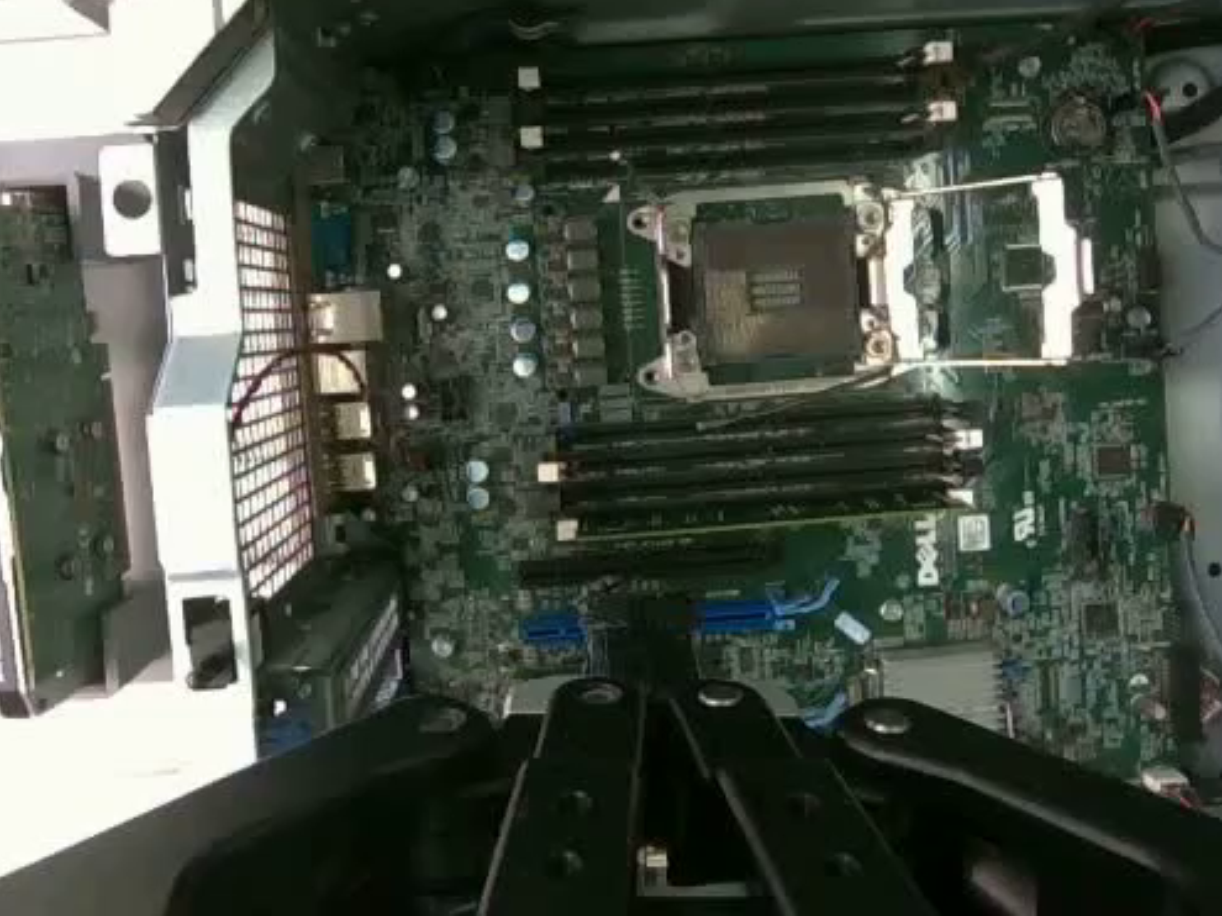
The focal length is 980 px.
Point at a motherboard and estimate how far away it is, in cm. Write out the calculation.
Location: (766, 334)
Edge pixels: (328, 428), (1161, 396)
Apparent span = sqrt((1161 - 328)**2 + (428 - 396)**2) = 834 px
True span ~ 30.3 cm
Distance = focal length * true span / apparent span = 980 * 30.3 / 834 = 35.6 cm
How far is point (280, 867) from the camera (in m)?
0.08
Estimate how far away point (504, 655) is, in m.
0.35
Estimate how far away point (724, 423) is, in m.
0.35
